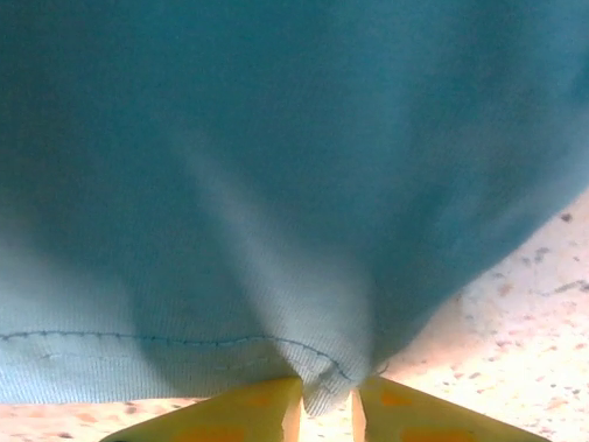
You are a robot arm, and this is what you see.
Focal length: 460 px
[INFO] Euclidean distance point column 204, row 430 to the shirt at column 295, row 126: 2 inches
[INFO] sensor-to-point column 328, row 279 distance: 3 inches
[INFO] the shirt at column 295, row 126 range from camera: 2 inches
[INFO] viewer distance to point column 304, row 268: 3 inches
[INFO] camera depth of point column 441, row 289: 3 inches
